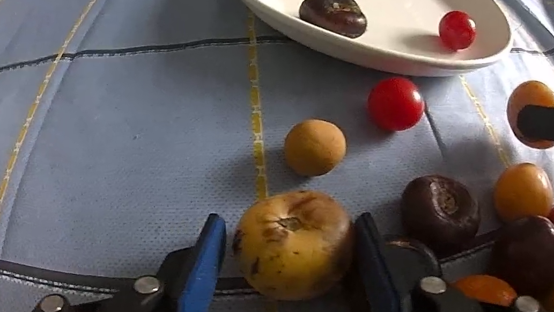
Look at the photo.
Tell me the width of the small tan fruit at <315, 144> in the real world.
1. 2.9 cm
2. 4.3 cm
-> 1
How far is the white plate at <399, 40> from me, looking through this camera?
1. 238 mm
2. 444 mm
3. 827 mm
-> 1
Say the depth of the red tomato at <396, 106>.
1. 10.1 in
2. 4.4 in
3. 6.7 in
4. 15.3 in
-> 3
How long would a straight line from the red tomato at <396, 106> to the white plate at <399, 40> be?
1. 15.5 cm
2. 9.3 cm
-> 2
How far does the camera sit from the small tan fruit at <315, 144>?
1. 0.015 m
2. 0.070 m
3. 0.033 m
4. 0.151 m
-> 4
